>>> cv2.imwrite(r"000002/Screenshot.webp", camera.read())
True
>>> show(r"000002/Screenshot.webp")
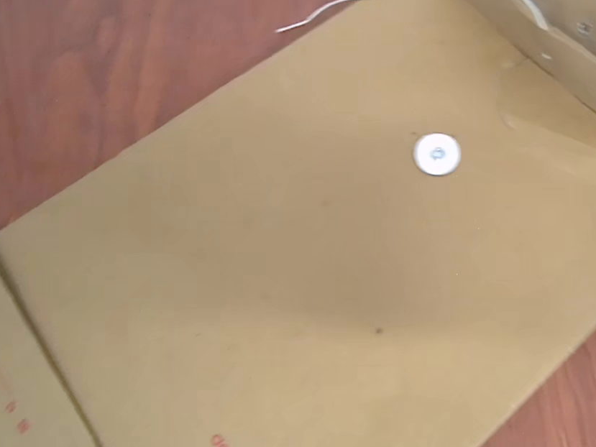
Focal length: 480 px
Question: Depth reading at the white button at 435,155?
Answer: Judging by eye, the white button at 435,155 is 27.6 centimetres from the camera.

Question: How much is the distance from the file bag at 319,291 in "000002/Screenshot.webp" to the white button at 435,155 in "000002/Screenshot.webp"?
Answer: Taking depth into account, the file bag at 319,291 in "000002/Screenshot.webp" and the white button at 435,155 in "000002/Screenshot.webp" are 9.9 centimetres apart.

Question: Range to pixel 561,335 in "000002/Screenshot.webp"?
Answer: Pixel 561,335 in "000002/Screenshot.webp" sits 21.5 centimetres from the camera.

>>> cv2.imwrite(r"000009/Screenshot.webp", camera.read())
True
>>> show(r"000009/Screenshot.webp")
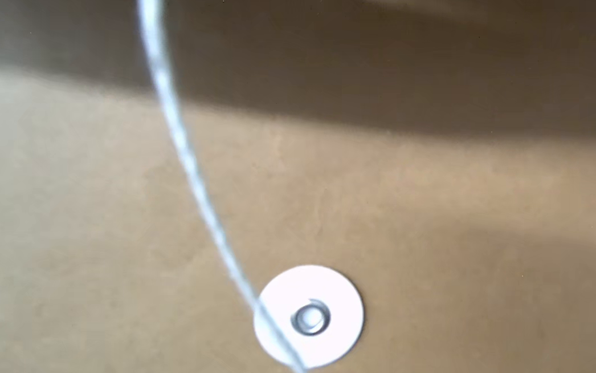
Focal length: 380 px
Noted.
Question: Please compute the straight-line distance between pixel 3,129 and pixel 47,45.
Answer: A straight line from pixel 3,129 to pixel 47,45 would be 1.9 centimetres long.

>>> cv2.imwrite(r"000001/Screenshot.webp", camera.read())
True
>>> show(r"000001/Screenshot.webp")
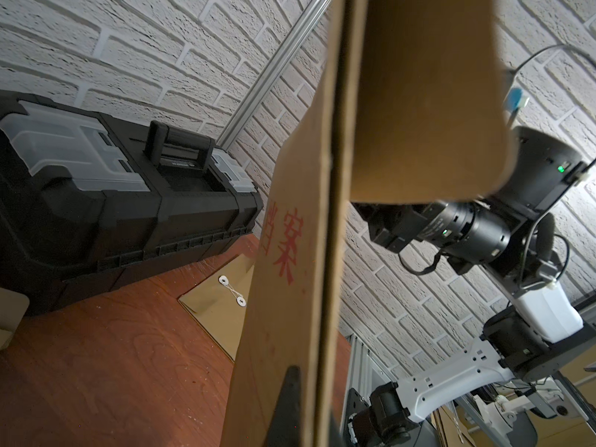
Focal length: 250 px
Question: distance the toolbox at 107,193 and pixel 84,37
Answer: Taking depth into account, the toolbox at 107,193 and pixel 84,37 are 26.9 centimetres apart.

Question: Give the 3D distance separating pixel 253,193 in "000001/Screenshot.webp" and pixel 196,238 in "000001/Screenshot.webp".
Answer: The actual distance between pixel 253,193 in "000001/Screenshot.webp" and pixel 196,238 in "000001/Screenshot.webp" is close to 16.9 centimetres.

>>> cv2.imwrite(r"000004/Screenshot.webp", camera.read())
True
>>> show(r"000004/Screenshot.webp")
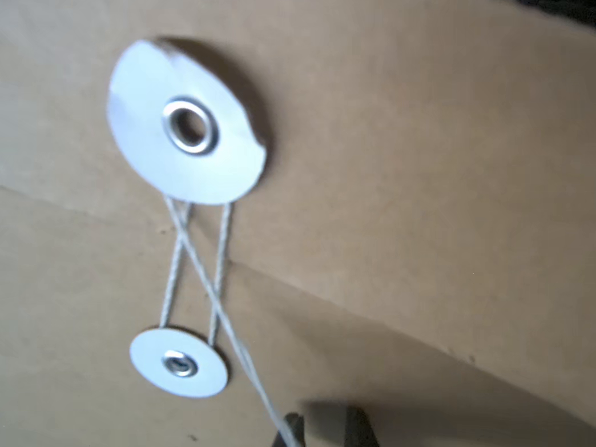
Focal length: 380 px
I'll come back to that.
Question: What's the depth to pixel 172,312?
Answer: From the lens, pixel 172,312 is about 9.1 centimetres away.

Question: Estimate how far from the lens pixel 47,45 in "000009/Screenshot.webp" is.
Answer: Pixel 47,45 in "000009/Screenshot.webp" sits 8.5 centimetres from the camera.

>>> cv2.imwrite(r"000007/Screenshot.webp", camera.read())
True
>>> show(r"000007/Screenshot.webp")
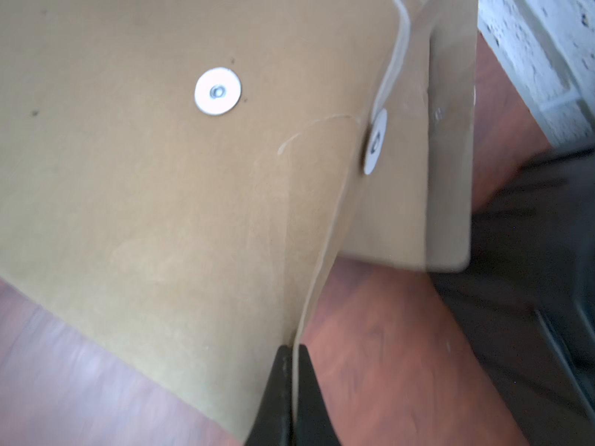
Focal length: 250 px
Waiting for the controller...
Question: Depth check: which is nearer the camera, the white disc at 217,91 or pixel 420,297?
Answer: Between the white disc at 217,91 and pixel 420,297, the one closer to the camera is the white disc at 217,91.

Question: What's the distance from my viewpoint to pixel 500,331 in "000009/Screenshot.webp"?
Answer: Relative to the camera, pixel 500,331 in "000009/Screenshot.webp" sits at a depth of 8.3 centimetres.

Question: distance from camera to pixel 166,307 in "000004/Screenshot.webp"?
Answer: Pixel 166,307 in "000004/Screenshot.webp" sits 8.9 centimetres from the camera.

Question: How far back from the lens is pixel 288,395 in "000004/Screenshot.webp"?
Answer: Measured from the camera, pixel 288,395 in "000004/Screenshot.webp" is 9.5 centimetres away.

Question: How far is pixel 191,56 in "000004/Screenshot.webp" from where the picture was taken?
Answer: The range from the camera to pixel 191,56 in "000004/Screenshot.webp" is 5.5 centimetres.

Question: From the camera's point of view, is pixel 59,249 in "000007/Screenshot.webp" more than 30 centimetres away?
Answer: No.

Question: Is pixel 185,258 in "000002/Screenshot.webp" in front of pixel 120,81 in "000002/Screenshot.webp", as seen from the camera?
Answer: Yes.

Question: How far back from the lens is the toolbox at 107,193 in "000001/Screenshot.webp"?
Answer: The distance between the lens and the toolbox at 107,193 in "000001/Screenshot.webp" is 28.3 centimetres.

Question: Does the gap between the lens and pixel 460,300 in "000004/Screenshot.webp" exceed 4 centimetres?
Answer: Yes.

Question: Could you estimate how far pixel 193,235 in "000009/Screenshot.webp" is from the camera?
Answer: The range from the camera to pixel 193,235 in "000009/Screenshot.webp" is 9.1 centimetres.

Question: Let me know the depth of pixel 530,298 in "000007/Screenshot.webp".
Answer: The camera sees pixel 530,298 in "000007/Screenshot.webp" at a depth of 13.4 centimetres.

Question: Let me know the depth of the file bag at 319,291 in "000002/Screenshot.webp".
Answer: The camera sees the file bag at 319,291 in "000002/Screenshot.webp" at a depth of 26.7 centimetres.

